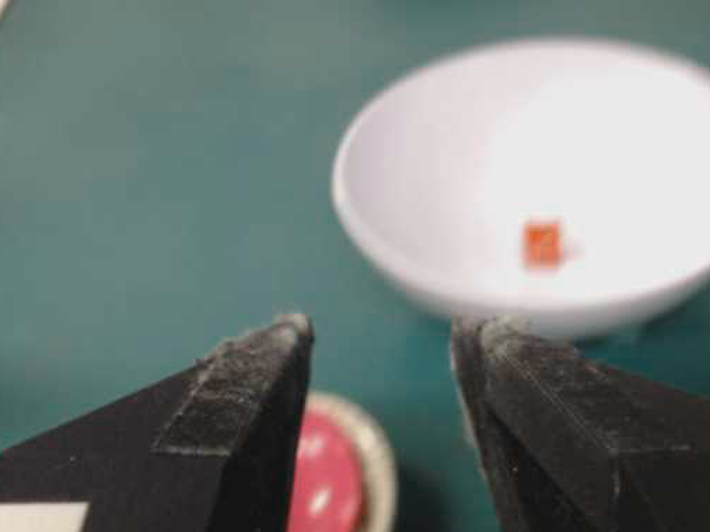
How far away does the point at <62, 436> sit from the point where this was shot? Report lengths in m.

The point at <62, 436> sits about 0.096 m away.

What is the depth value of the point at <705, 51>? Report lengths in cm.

The camera is 48.1 cm from the point at <705, 51>.

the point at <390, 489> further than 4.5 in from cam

Yep

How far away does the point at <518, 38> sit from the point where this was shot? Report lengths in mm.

Somewhere near 515 mm.

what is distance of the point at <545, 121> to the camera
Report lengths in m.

Estimated at 0.385 m.

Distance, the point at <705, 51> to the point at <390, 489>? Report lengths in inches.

They're about 12.7 in apart.

